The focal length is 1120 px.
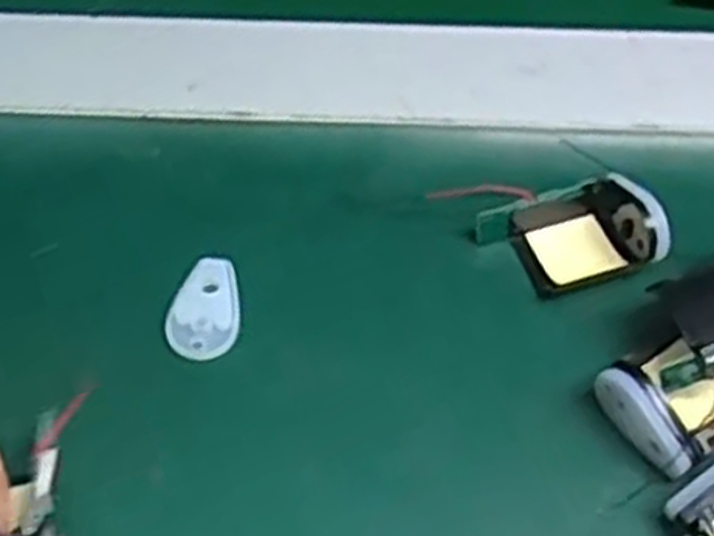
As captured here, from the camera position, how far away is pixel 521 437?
1.124 ft

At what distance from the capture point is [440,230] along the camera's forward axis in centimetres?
37.8

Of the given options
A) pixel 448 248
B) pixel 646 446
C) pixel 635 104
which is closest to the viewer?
pixel 646 446

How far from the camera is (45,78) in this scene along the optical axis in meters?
0.408

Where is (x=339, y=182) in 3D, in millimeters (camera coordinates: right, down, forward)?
(-6, -30, 387)

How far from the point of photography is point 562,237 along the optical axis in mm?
376

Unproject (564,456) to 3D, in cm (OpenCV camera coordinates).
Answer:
(6.2, 5.6, 33.9)

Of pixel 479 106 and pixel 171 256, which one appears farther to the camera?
pixel 479 106

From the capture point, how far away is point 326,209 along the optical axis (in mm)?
381

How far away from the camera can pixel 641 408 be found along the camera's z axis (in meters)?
0.323

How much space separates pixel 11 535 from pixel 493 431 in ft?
0.473

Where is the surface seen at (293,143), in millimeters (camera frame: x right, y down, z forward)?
(-22, -44, 394)

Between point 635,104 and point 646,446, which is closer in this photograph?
point 646,446

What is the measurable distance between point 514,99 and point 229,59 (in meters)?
0.106

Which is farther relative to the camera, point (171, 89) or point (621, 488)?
point (171, 89)

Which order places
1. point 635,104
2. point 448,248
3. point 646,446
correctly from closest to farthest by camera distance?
1. point 646,446
2. point 448,248
3. point 635,104

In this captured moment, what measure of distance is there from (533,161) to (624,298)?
5.7cm

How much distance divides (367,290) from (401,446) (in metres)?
0.054

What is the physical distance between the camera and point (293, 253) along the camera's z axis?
0.372 metres

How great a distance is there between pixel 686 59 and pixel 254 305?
0.626ft

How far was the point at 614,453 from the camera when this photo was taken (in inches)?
13.28

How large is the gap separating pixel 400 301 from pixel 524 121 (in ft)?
0.287

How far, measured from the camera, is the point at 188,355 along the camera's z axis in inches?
13.71
